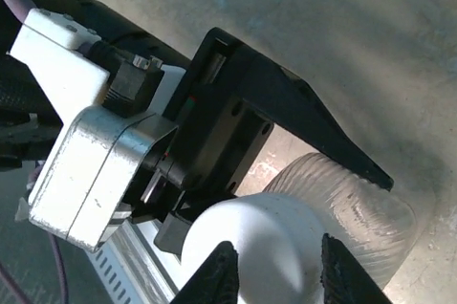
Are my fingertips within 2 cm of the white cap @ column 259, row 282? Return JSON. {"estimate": true}
